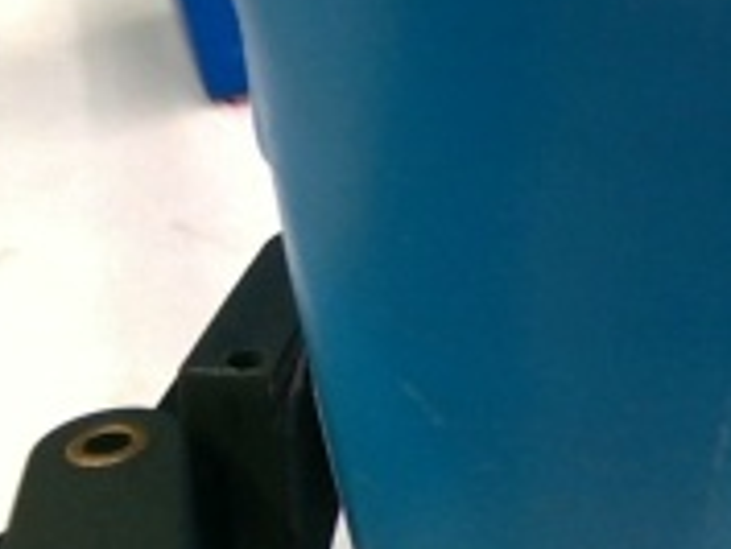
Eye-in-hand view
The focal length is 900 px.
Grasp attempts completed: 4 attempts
> Tell me: point (x=253, y=406) or the point located at (x=691, y=150), which is nearer the camera?
point located at (x=691, y=150)
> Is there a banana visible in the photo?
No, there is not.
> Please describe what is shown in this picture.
The picture shows a large, smooth object beside dark gripper-like parts, with part of another object visible against a pale surface.
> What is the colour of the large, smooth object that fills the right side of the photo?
Blue.
> Along the viewing direction, how far away is point (x=26, y=431)? [centimeters] Leave out the unit.
24.0
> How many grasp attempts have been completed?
A total of 4 grasp attempts have been completed.
